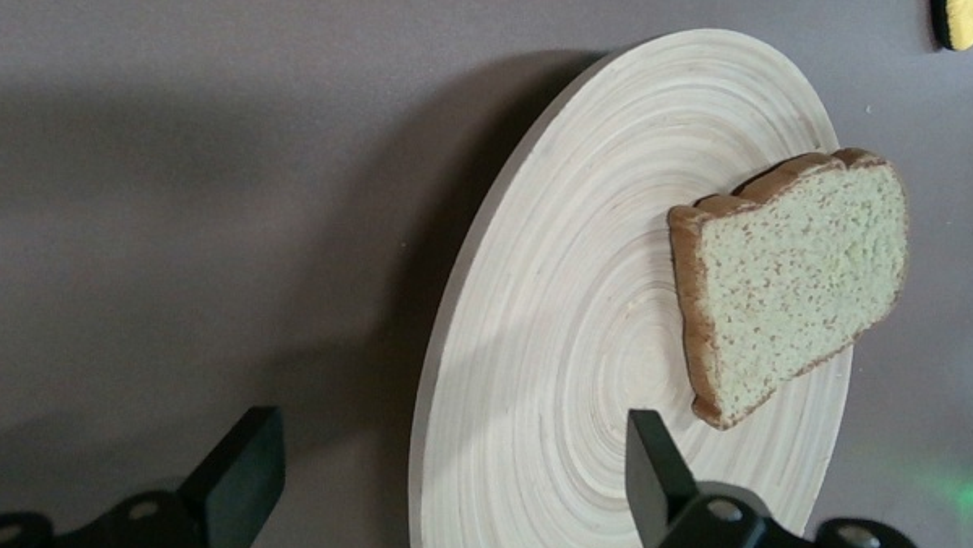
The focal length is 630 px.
Question: Given a maximum fingertip travel of 50 mm, is the plate seen at 558,326 out of reach of the gripper? Return a boolean.
Answer: true

Question: Along the camera's axes, how far is it from the bread seen at 792,261 to the plate seen at 558,326 in each of left/right, up/down and forward/back?
Answer: left: 121 mm, down: 21 mm, back: 60 mm

